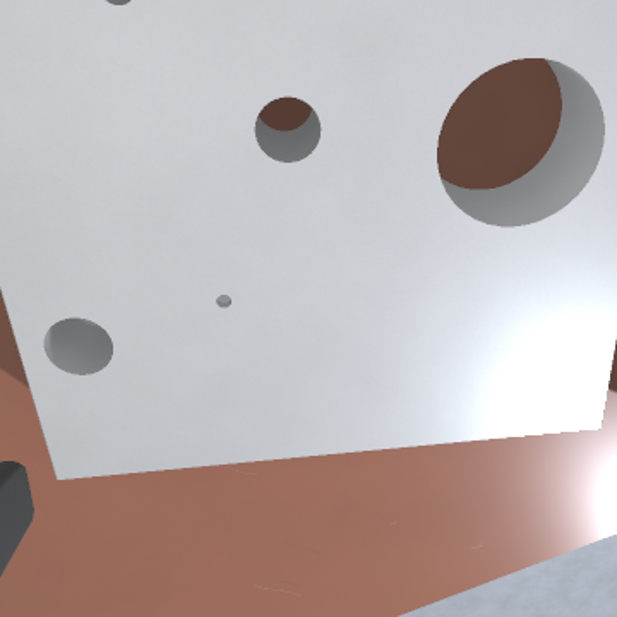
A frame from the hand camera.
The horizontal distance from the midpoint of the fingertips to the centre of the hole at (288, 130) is 2.4 centimetres.
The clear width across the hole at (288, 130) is 1.8 centimetres.
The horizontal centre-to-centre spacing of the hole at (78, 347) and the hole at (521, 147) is 14.1 centimetres.
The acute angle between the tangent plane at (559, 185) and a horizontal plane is 90 degrees.
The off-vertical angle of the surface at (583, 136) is 0 degrees.
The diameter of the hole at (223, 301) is 0.4 centimetres.
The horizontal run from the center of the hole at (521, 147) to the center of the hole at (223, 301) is 9.6 centimetres.
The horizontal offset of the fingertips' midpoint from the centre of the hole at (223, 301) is 3.8 centimetres.
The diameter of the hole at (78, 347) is 2.0 centimetres.
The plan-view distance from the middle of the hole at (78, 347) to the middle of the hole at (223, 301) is 4.6 centimetres.
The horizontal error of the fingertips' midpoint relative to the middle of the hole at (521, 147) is 6.1 centimetres.
